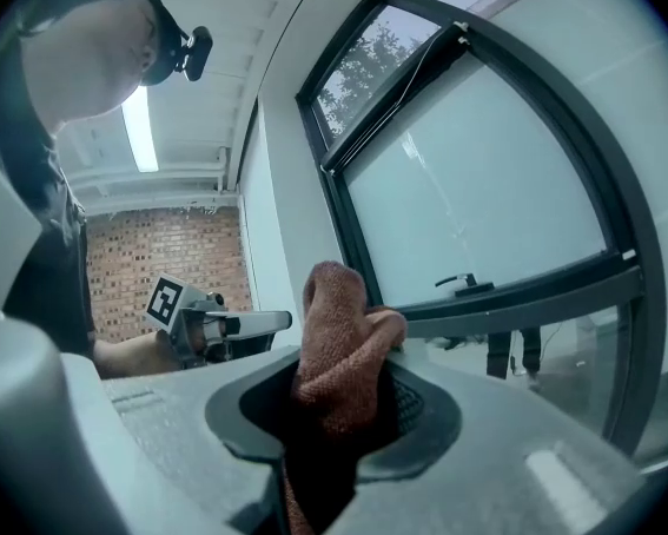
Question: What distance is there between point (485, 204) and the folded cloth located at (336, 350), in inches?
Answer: 23.9in

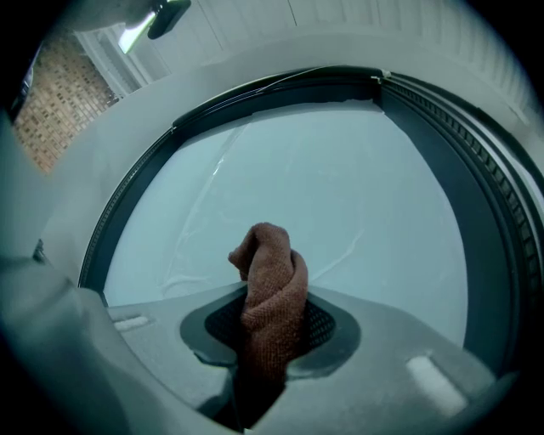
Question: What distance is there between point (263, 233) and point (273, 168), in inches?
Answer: 5.4in

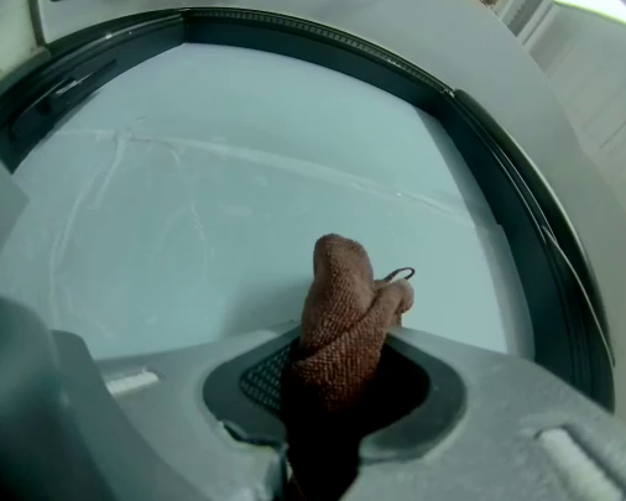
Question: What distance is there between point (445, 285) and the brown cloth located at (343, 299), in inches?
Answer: 5.4in

